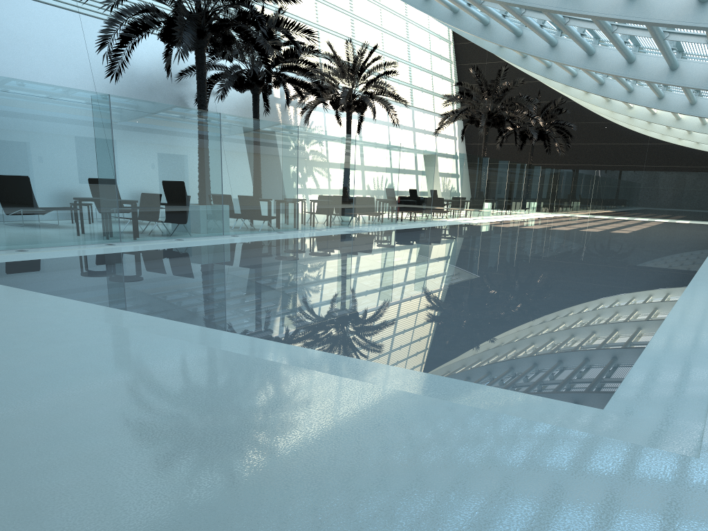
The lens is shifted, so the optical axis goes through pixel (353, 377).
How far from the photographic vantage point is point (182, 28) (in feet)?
40.3

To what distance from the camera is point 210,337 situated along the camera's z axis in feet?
16.8

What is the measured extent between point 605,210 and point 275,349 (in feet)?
121

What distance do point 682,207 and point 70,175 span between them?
3414cm

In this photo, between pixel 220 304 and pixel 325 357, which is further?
pixel 220 304

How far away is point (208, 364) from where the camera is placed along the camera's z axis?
4267mm

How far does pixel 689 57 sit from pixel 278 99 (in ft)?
52.8

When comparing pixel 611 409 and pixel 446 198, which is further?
pixel 446 198

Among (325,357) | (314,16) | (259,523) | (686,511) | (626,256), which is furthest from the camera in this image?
(314,16)

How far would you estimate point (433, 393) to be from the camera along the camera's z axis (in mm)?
3916

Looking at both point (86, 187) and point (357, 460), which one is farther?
point (86, 187)

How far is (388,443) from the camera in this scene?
10.1 ft

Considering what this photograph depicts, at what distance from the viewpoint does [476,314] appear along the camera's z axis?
6564 mm

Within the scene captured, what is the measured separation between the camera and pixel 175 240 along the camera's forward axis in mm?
12656

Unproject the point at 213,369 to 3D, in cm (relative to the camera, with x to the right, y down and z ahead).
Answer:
(-96, -6, 415)

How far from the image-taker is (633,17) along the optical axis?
883 centimetres

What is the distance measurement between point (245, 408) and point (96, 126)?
31.6 ft

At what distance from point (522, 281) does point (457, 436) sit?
6523 millimetres

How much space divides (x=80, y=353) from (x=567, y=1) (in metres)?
9.07

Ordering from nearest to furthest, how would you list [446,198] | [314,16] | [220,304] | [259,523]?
[259,523]
[220,304]
[446,198]
[314,16]

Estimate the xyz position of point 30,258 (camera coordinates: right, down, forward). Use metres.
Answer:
(-5.06, -1.87, 9.43)

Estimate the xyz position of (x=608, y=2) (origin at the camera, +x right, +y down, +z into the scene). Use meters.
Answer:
(3.77, -5.57, 8.95)

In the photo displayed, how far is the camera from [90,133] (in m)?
10.8
